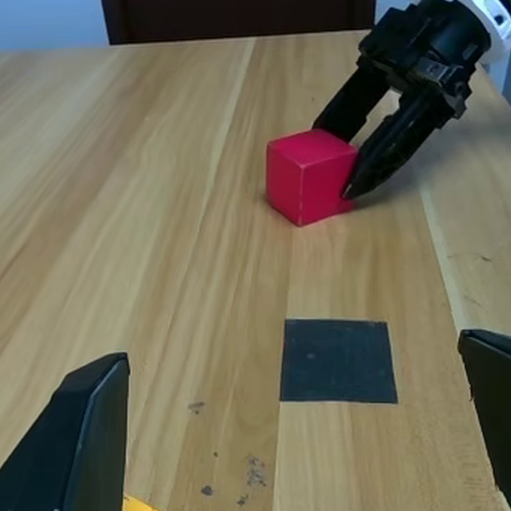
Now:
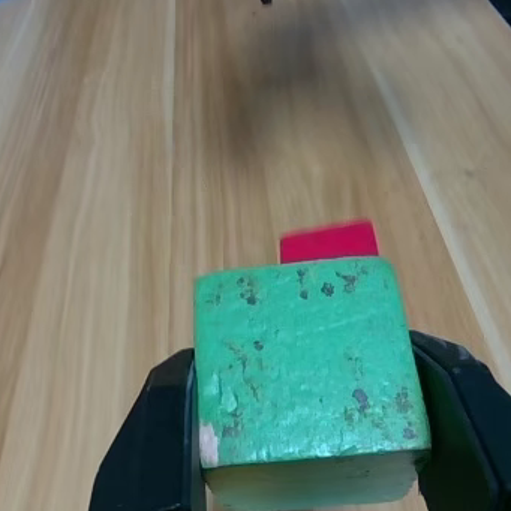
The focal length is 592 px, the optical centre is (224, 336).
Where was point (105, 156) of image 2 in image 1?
[147, 180]
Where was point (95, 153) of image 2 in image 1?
[138, 176]
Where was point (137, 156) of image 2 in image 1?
[177, 186]
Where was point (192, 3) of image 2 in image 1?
[259, 82]
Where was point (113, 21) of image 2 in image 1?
[184, 81]
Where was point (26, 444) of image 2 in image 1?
out of view
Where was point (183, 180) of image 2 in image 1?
[215, 213]
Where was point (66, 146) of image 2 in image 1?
[113, 165]
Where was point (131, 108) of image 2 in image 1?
[181, 148]
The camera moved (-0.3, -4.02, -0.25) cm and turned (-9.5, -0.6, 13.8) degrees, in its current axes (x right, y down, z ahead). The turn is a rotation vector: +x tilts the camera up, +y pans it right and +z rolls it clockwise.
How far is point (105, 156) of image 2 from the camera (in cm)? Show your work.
In image 1: (147, 180)
Lens distortion: small
With the camera's turn undone = (147, 180) rotated by (9.5, 0.6, -13.8) degrees = (100, 95)
Parallax in y = 95 - 156 = -61 px
Pixels from centre = 95 - 336 = -241 px
Depth = (focal length * move down - pixels from centre * move ahead) / parallax = (592 * (-4.02) - (-241) * (-0.25)) / (-61) = (-2379.84 - 60.25) / (-61) = -2440.09 / (-61) = 40.0 cm
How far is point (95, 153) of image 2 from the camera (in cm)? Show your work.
In image 1: (138, 176)
Lens distortion: small
With the camera's turn undone = (138, 176) rotated by (9.5, 0.6, -13.8) degrees = (90, 93)
Parallax in y = 93 - 153 = -60 px
Pixels from centre = 93 - 336 = -243 px
Depth = (focal length * move down - pixels from centre * move ahead) / parallax = (592 * (-4.02) - (-243) * (-0.25)) / (-60) = (-2379.84 - 60.75) / (-60) = -2440.59 / (-60) = 40.7 cm
